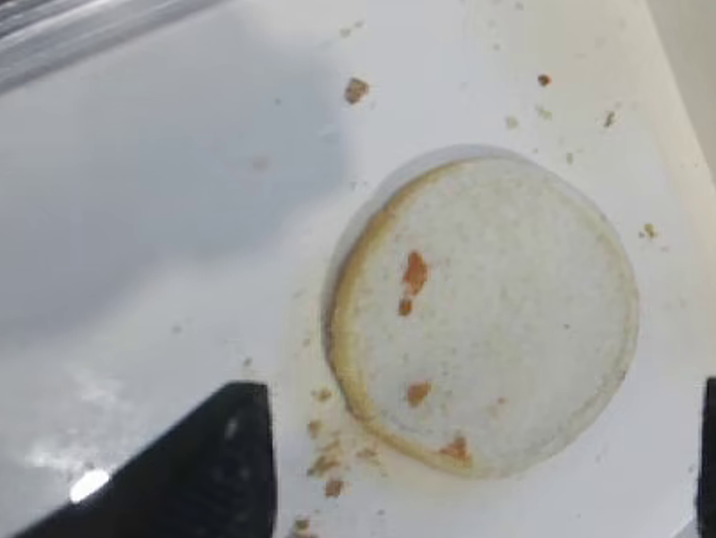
- What 3D move, in the hand's own frame, puts the fingertips on the tray at (134, 211)? Answer in inches. Just the number. Use signs: + is left and down and forward.
= 3.1, -0.1, 3.4
